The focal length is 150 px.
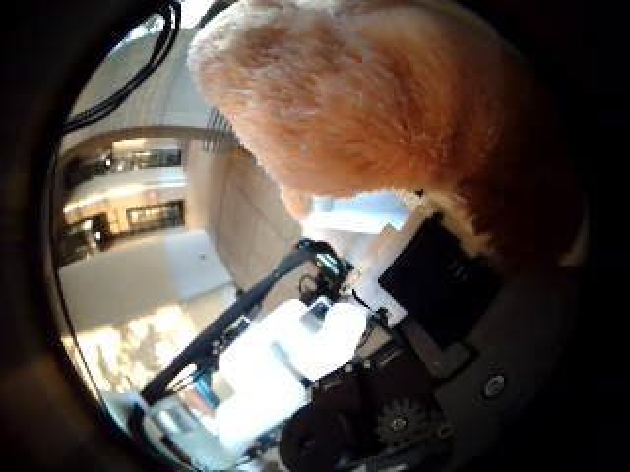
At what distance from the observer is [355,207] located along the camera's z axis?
1.170ft

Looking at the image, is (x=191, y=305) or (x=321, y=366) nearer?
(x=321, y=366)

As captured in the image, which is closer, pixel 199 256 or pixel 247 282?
pixel 247 282

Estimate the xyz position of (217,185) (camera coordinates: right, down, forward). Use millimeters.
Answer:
(-1916, -924, 2631)

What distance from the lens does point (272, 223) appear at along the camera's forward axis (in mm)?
1762

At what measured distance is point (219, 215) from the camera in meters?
2.750

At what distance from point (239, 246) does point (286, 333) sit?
2527 mm

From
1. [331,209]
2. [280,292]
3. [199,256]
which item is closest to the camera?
[331,209]

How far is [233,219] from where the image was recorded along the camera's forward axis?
238.5 centimetres

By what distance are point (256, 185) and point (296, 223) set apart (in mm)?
810

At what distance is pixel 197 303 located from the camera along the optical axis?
2290mm

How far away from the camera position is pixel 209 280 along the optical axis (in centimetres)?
268.9

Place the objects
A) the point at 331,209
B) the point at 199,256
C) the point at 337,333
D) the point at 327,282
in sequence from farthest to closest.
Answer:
the point at 199,256
the point at 327,282
the point at 331,209
the point at 337,333

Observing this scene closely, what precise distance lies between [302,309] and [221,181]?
301.2cm

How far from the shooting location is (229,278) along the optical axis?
292.7 centimetres

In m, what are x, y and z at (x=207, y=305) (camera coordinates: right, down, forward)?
(-2.060, 1.450, 2.368)

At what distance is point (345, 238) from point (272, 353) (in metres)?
0.312

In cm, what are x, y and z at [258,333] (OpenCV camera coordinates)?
(-8.6, 16.2, 20.3)

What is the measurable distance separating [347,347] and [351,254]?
0.229 metres

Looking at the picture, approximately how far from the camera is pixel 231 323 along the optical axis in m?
0.180

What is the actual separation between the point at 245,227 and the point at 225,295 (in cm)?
166.3

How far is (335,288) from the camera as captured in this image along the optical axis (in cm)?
55.5
